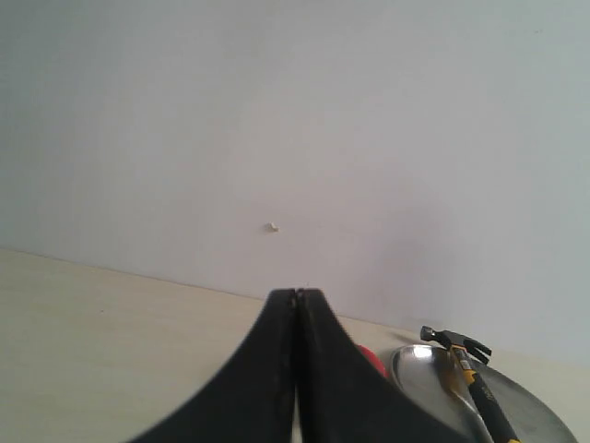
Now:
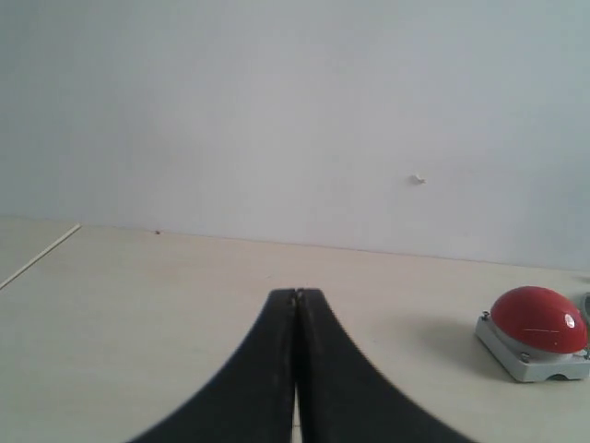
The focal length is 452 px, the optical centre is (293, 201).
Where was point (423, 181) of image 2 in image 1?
[277, 229]
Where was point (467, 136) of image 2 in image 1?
[320, 196]
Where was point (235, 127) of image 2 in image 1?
[94, 145]
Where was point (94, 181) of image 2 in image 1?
out of view
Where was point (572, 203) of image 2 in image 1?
[395, 268]
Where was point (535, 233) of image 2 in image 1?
[363, 291]
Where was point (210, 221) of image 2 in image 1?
[45, 239]
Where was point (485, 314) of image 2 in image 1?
hidden
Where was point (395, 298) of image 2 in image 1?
[231, 343]
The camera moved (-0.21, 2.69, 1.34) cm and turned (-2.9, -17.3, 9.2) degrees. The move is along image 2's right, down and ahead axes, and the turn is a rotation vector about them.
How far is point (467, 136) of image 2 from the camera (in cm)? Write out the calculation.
In image 1: (320, 196)
Lens distortion: small
Without the rotation = (320, 196) rotated by (2.9, 17.3, -9.2) degrees = (460, 156)
Shift in y = 156 - 136 = 20 px
Pixels from centre = 156 - 201 = -45 px
Depth = (focal length * move down - pixels from centre * move ahead) / shift = (452 * 2.69 - (-45) * 1.34) / 20 = (1215.88 - (-60.3)) / 20 = 1276.18 / 20 = 63.8 cm
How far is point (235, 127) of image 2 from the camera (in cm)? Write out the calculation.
In image 1: (94, 145)
Lens distortion: small
Without the rotation = (94, 145) rotated by (2.9, 17.3, -9.2) degrees = (233, 147)
Shift in y = 147 - 127 = 20 px
Pixels from centre = 147 - 201 = -54 px
Depth = (focal length * move down - pixels from centre * move ahead) / shift = (452 * 2.69 - (-54) * 1.34) / 20 = (1215.88 - (-72.36)) / 20 = 1288.24 / 20 = 64.4 cm
